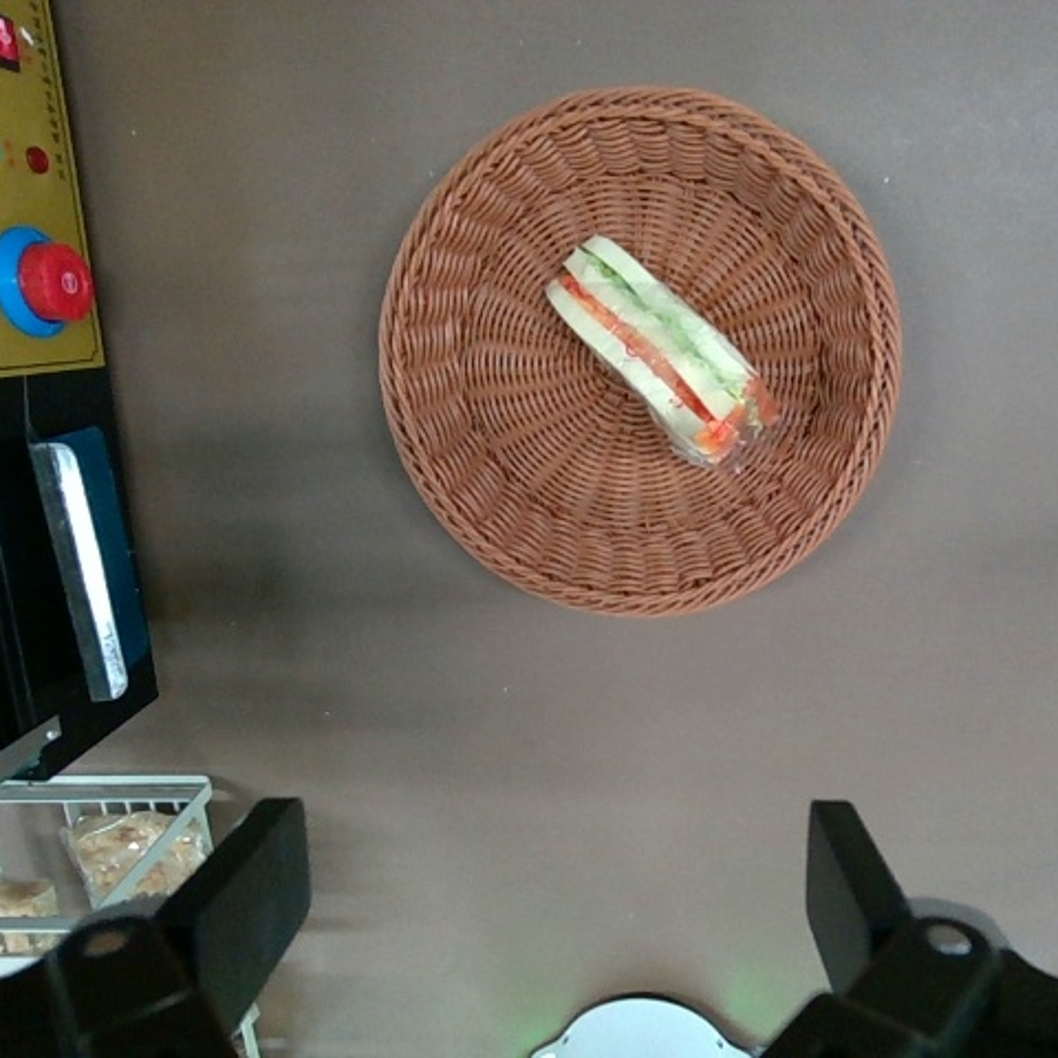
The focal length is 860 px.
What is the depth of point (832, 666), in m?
0.59
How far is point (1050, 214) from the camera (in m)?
0.49
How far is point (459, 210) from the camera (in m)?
0.47
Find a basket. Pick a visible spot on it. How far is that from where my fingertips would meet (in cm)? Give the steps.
Where the fingertips would meet: at (564, 814), depth ≈ 16.3 cm
Basket: at (536, 457), depth ≈ 54.3 cm
Ahead = object depth - fingertip depth = 54.3 - 16.3 = 38.0 cm
Right of the fingertips ≈ -4.5 cm
Down from the fingertips ≈ -10.5 cm
Straight-line distance = √(ahead² + right² + down²) = √(38.0² + (-4.5)² + (-10.5)²) = 39.7 cm
